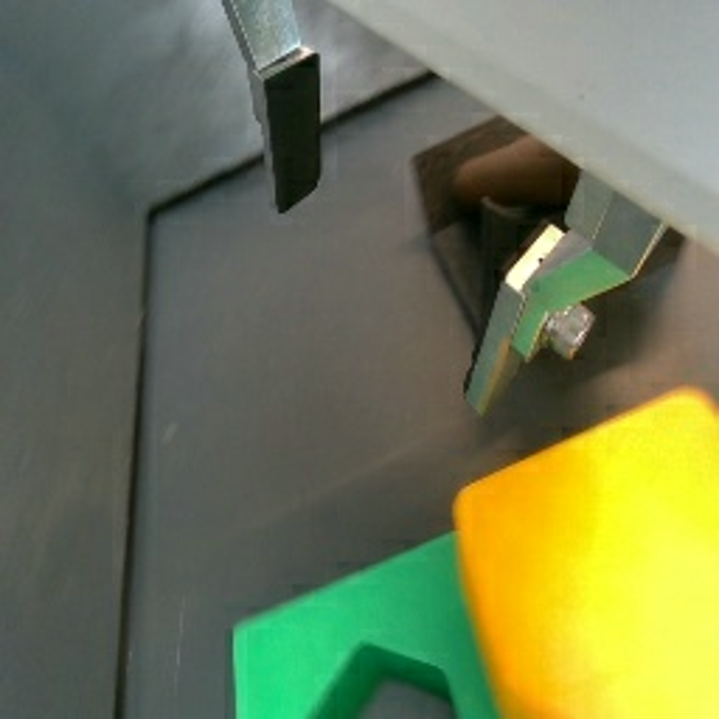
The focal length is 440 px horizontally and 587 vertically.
The point at (183, 624) has a depth from the camera of 0.210 m.
The point at (383, 352) has a depth from the camera of 0.260 m.
The point at (259, 582) has a depth from the camera of 0.211 m.
The point at (181, 217) has a depth from the camera of 0.377 m.
The point at (273, 228) has a depth from the camera of 0.340 m.
The point at (273, 386) has a depth from the camera of 0.267 m.
The point at (447, 307) appears at a camera distance of 0.265 m.
The distance separating the point at (181, 217) and the point at (447, 307) is roughly 0.243 m.
